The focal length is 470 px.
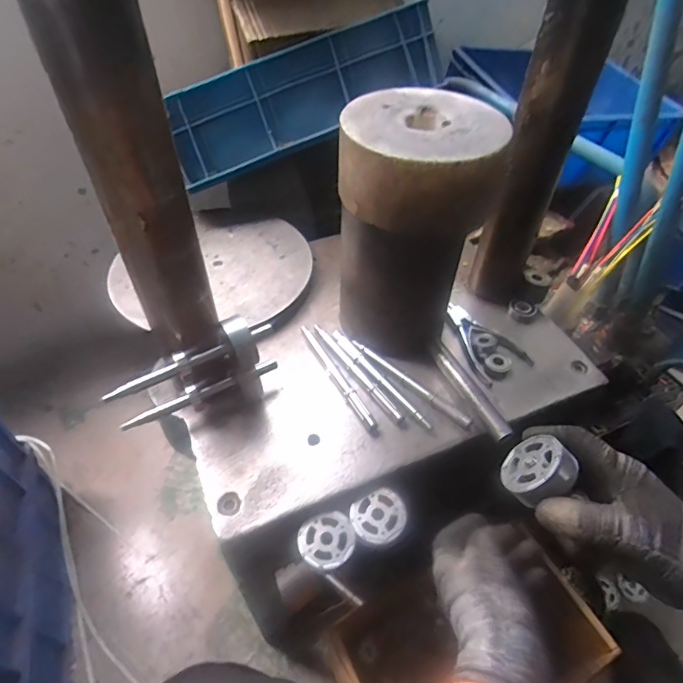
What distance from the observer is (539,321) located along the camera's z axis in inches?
23.52

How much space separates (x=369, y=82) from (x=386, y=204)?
0.354 m

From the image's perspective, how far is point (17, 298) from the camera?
96.8 cm

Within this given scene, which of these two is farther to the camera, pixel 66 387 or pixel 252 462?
pixel 66 387

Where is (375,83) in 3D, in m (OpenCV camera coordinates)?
(0.047, -0.361, 0.659)

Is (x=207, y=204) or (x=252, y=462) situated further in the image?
(x=207, y=204)

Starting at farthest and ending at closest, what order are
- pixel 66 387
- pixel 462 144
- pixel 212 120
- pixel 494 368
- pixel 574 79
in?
pixel 66 387 → pixel 212 120 → pixel 494 368 → pixel 574 79 → pixel 462 144

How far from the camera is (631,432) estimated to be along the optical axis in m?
0.706

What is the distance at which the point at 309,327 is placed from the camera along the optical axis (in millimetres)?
581

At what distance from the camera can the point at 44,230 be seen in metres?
0.905

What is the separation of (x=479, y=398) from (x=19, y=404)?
0.993 metres

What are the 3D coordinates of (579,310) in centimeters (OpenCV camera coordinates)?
(34.7, -4.5, 68.8)

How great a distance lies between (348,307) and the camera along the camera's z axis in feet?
1.797

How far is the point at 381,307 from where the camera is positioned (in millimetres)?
503

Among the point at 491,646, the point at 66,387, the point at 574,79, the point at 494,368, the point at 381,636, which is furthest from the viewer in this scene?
the point at 66,387

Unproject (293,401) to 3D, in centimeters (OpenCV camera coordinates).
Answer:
(-5.3, 6.5, 51.7)

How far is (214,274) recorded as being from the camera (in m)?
0.617

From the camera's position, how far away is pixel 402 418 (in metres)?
0.497

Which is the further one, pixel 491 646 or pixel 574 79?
pixel 574 79

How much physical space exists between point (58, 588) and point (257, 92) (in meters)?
0.800

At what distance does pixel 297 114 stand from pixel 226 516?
0.525m

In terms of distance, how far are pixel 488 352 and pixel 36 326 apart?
3.114 ft

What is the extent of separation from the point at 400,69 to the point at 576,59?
0.307 metres
